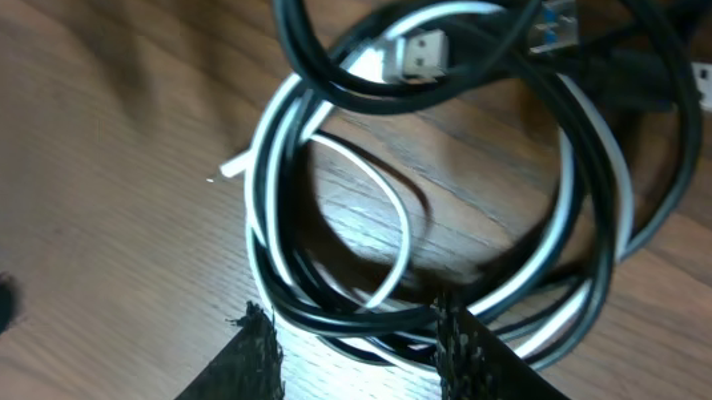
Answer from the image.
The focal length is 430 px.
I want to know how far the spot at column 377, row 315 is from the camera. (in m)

0.153m

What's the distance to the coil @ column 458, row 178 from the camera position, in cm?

15.1cm

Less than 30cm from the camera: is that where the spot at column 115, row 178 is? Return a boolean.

true

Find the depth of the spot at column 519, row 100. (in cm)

14.0cm

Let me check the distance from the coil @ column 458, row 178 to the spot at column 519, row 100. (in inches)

1.3in

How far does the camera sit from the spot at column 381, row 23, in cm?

14.2cm

